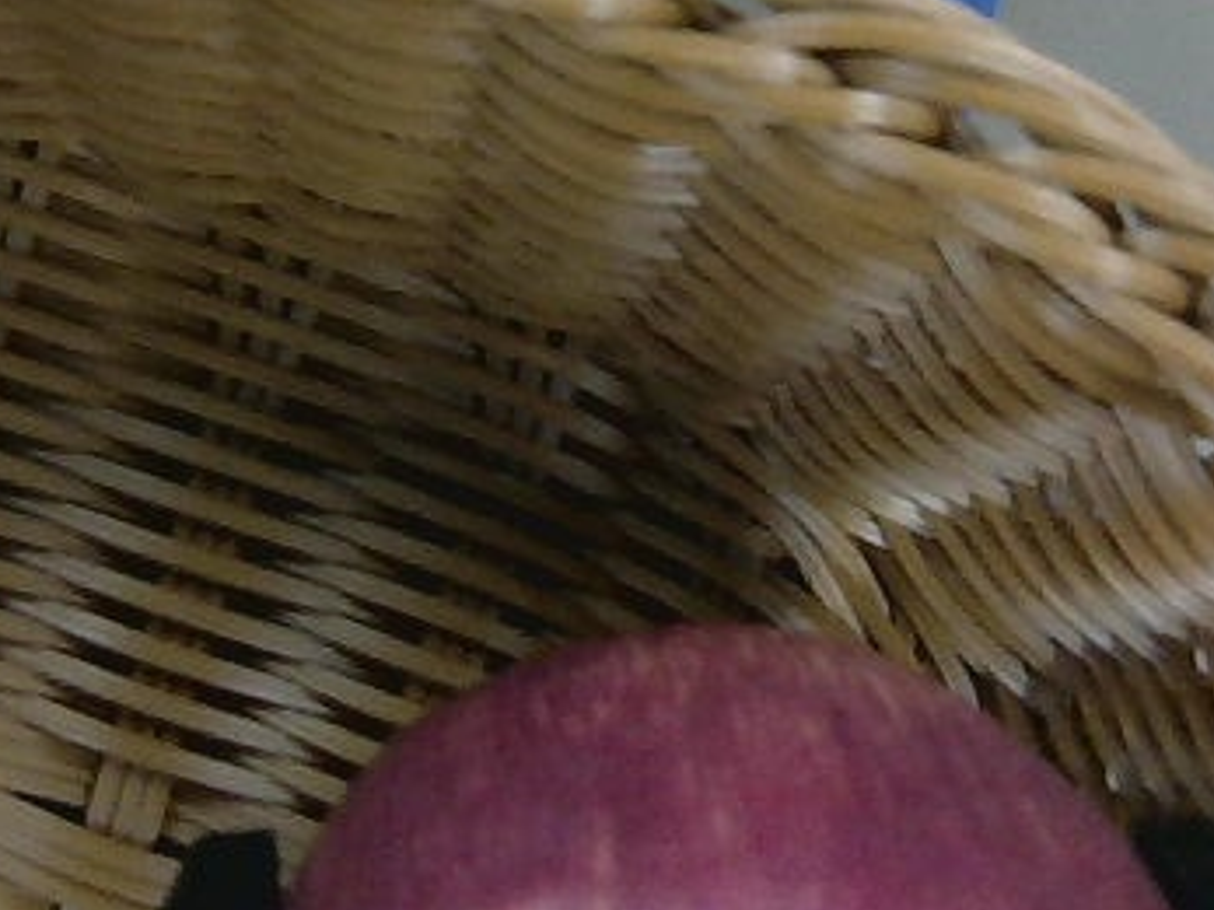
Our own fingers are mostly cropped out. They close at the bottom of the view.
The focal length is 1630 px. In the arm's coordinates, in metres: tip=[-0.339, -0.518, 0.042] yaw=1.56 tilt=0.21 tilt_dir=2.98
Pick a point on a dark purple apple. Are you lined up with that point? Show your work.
Dark purple apple: at (704, 876)
Going straight down, the gripper lands at: (697, 883)
Offset right in the picture: about -0.003 m
Offset up in the picture: about 0.013 m
Picture right, in the arm's axes = (cos(yaw), sin(yaw)) = (cos(1.56), sin(1.56)) = (0.011, 1.000)
Picture up, in the arm's axes = (-sin(yaw), cos(yaw)) = (-1.000, 0.011)
Move = offset right * picture right + offset up * picture up = -0.003 * (0.011, 1.000) + 0.013 * (-1.000, 0.011) = (-0.013, -0.003) m
Goal = tip + move = (-0.339, -0.518) + (-0.013, -0.003) = (-0.352, -0.521) m
Distance to move = sqrt((-0.013)^2 + (-0.003)^2) = 0.013 m
Lined up (within 0.02 m)? 0.013 < 0.02, so yes
